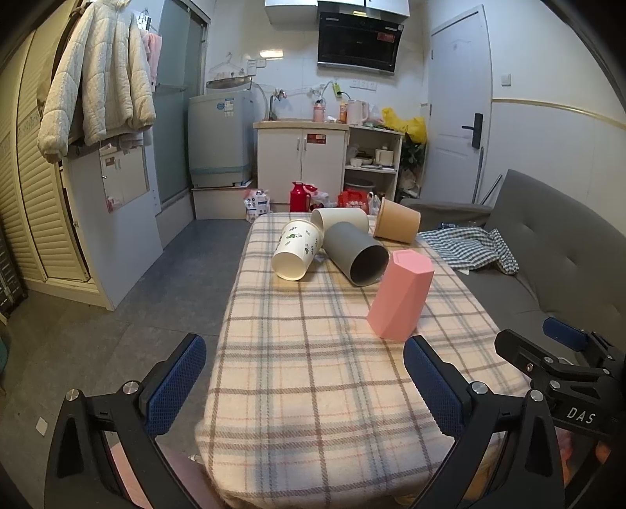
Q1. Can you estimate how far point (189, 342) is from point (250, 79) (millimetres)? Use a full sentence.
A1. Measured in 3D, the distance from point (250, 79) to point (189, 342) is 2400 millimetres.

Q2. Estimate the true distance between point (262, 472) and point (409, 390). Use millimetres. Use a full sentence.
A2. Measured in 3D, the distance from point (262, 472) to point (409, 390) is 163 millimetres.

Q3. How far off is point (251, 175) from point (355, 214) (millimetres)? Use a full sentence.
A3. From point (355, 214) to point (251, 175) it is 1730 millimetres.

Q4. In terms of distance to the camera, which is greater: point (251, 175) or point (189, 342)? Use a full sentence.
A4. Between point (251, 175) and point (189, 342), the more distant from the lens is point (251, 175).

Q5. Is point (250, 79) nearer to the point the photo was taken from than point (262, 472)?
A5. no

